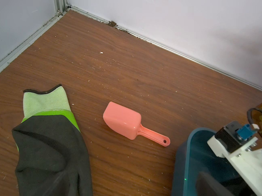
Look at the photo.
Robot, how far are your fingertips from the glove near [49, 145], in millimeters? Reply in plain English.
The separation between the fingertips and the glove near [49, 145] measures 188 millimeters.
